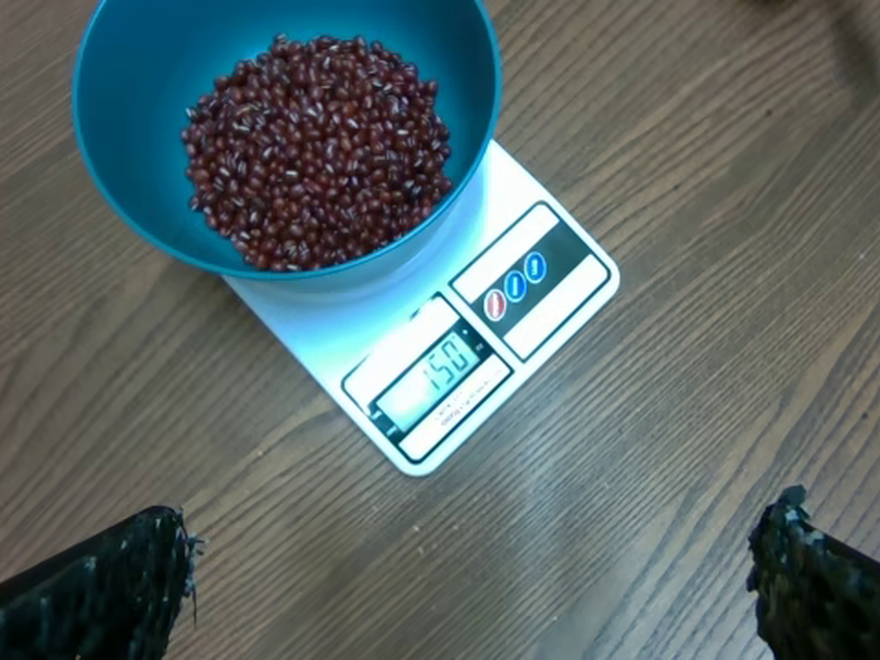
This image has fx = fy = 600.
* **finger alignment to the bright blue bowl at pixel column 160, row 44:** 14.2 centimeters to the left, 7.1 centimeters up
* **jaw tip to the white scale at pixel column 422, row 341 distance:** 20.5 centimeters
* **gripper advance to level with the bright blue bowl:** 22.2 centimeters
